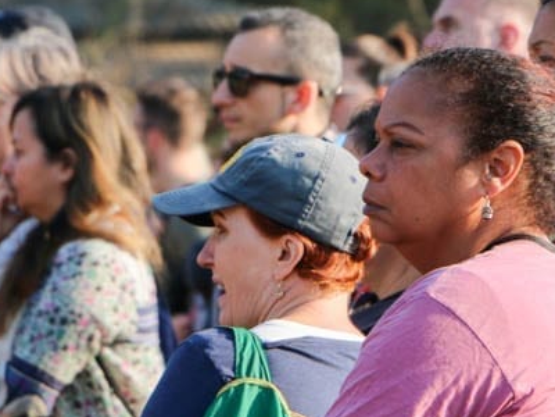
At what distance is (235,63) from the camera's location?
9368 mm

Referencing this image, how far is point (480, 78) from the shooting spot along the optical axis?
4.37 metres

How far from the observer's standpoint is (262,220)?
205 inches

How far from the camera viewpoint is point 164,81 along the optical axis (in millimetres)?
13796

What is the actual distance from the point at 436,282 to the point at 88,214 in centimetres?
398

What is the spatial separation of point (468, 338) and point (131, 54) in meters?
40.7

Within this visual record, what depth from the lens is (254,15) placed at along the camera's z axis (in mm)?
9577

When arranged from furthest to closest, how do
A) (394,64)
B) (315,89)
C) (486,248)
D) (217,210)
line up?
(394,64) → (315,89) → (217,210) → (486,248)

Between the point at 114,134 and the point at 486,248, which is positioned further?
the point at 114,134

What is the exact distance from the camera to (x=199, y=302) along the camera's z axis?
9.86 metres

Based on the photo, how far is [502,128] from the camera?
4327 mm

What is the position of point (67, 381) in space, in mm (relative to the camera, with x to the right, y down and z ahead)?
(-562, 462, 7431)

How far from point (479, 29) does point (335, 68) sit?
51 cm

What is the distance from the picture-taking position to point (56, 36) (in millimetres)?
10262

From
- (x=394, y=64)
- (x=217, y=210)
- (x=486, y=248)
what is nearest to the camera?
(x=486, y=248)

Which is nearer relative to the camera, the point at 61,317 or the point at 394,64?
the point at 61,317

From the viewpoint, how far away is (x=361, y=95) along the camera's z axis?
436 inches

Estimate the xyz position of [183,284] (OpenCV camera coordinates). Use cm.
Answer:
(-36, 29, 1059)

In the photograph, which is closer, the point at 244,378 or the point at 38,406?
the point at 244,378

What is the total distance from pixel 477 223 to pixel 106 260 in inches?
136

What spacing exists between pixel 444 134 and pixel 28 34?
5.96 metres

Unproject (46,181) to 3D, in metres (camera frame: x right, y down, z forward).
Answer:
(-0.67, -0.08, 8.09)

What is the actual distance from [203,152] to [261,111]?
4088mm
